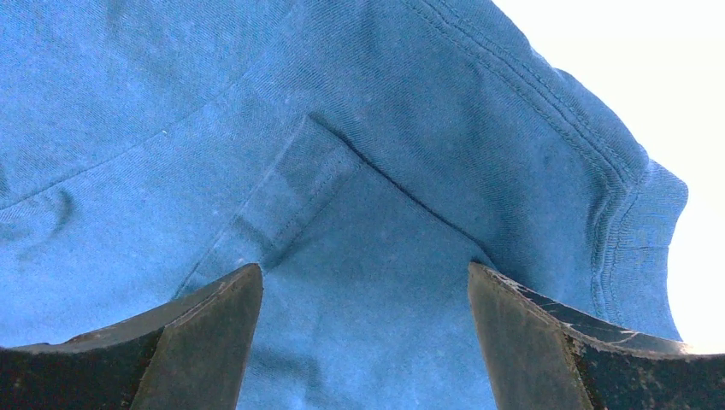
What's the straight distance from pixel (330, 219) over to the ribbed collar near (636, 230)? A rough figure will do. -> 12 centimeters
Determine whether the ribbed collar near (636, 230) is located at a distance greater than 9.7 centimeters from the camera. True or false? -> true
For pixel (447, 177) and pixel (344, 367), whose distance to the camera is larger? -> pixel (344, 367)
So how far away from us is pixel (566, 390) in this picture? A rough figure will do. -> 8 centimeters
